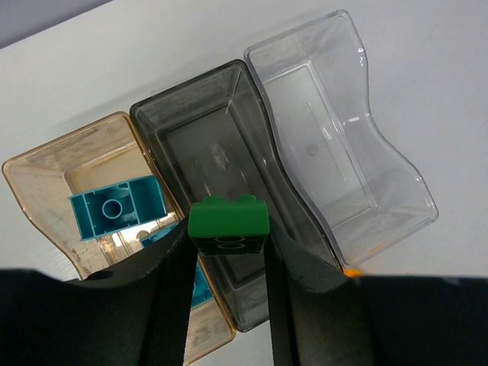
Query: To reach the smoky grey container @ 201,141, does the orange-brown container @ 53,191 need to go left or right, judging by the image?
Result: right
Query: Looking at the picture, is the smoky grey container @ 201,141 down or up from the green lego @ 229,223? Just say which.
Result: up
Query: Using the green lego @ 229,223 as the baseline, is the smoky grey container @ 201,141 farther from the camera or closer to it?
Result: farther
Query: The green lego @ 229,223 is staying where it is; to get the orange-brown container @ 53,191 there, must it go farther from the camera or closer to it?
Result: closer
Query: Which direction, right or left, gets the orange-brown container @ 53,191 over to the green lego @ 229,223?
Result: right
